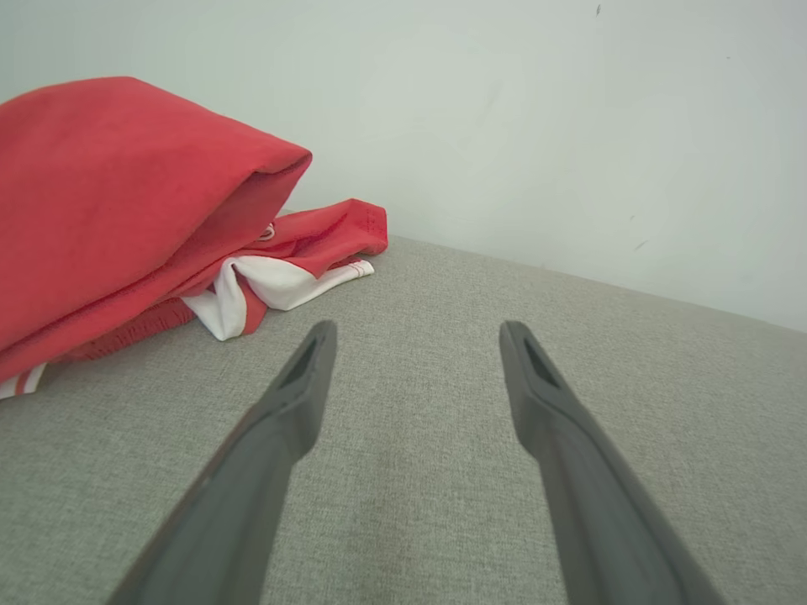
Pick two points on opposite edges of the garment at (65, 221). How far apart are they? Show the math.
Real span ≈ 12.2 cm
Opposite edges: (12, 100), (121, 346)
Span in the image = √((121 - 12)² + (346 - 100)²) = 269 px
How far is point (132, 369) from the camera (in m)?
0.210
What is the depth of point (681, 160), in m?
0.504
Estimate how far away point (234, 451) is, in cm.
6.6
